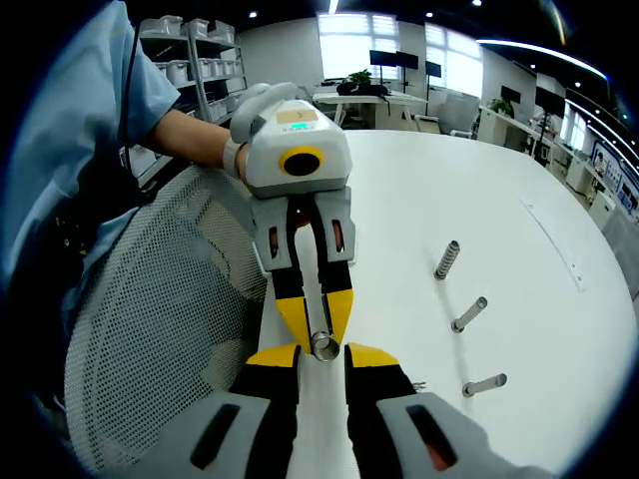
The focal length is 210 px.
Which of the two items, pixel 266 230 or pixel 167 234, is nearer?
pixel 266 230

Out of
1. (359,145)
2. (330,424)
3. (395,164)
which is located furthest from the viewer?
(359,145)

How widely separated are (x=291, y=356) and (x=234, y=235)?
0.248 metres

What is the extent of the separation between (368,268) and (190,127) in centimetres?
29.9

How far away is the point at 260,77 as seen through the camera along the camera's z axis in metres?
3.016

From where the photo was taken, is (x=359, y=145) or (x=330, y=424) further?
(x=359, y=145)

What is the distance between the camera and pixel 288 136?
0.108m

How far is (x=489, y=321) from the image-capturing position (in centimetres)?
18.7

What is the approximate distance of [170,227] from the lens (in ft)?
0.646

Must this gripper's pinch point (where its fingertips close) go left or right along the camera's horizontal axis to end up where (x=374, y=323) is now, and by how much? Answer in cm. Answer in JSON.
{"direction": "right", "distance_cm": 5.1}

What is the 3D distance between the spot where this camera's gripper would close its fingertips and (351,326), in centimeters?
9.4

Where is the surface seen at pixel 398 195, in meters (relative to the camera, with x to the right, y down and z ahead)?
(0.142, -0.098, 0.373)

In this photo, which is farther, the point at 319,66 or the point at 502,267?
the point at 319,66

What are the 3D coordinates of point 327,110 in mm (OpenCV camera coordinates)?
(49, -1528, 2004)

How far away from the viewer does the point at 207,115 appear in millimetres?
1539

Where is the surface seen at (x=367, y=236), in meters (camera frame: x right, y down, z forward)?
(0.065, -0.015, 0.303)

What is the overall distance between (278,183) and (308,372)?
17.5cm

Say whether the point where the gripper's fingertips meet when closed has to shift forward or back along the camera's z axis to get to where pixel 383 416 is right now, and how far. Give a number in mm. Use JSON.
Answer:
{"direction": "back", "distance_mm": 79}

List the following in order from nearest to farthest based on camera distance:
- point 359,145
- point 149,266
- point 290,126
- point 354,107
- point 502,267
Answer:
point 290,126, point 149,266, point 502,267, point 359,145, point 354,107

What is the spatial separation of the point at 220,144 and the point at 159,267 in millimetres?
155

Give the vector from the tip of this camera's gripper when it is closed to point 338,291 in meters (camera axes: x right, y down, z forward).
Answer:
(0.007, -0.028, 0.028)

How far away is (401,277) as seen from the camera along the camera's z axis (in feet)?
0.815

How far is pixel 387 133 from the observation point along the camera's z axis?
2.144ft

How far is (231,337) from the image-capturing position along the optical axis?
239 millimetres

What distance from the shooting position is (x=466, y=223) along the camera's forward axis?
307 mm

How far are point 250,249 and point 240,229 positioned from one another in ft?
0.118

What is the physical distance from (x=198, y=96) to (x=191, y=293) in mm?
2128
